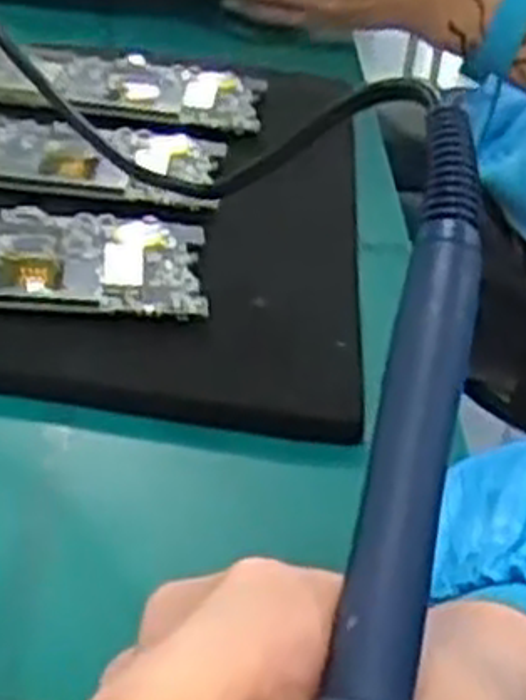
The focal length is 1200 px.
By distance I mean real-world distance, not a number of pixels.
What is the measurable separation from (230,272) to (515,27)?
0.373 metres

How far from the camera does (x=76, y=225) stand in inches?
19.07

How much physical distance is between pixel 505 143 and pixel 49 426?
64.3 centimetres

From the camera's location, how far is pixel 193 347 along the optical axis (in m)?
0.431

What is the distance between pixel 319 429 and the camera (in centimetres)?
41.0

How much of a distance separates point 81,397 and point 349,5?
437mm

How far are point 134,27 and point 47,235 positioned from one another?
342 millimetres

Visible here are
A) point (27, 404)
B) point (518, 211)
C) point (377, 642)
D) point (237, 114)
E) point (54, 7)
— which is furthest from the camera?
point (518, 211)

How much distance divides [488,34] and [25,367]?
448 mm

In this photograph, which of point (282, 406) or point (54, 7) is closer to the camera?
point (282, 406)

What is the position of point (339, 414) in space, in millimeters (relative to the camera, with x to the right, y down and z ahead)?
(26, 22, 411)

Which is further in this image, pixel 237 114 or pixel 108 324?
pixel 237 114

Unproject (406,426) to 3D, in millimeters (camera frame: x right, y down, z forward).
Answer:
(25, 14, 213)

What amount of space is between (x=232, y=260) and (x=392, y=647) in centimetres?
29.3

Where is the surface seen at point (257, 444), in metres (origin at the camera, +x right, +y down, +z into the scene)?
(-0.002, 0.033, 0.410)

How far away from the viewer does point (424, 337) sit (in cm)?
21.9

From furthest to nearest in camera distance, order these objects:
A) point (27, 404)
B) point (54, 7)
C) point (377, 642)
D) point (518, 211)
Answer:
point (518, 211) → point (54, 7) → point (27, 404) → point (377, 642)

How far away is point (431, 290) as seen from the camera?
221 mm

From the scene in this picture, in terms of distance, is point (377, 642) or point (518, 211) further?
point (518, 211)

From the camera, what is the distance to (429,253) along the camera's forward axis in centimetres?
22.2

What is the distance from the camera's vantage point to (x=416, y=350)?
0.715ft

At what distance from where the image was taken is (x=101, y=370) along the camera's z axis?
1.351 feet

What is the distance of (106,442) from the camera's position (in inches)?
15.89
